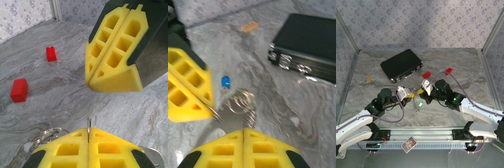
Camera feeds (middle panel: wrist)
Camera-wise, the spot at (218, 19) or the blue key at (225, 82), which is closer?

The blue key at (225, 82)

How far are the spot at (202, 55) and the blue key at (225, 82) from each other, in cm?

Approx. 15.5cm

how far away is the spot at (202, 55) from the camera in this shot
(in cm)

Approx. 44.4cm

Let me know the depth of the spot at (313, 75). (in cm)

Approx. 35.5cm

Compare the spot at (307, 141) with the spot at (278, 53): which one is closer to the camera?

The spot at (307, 141)

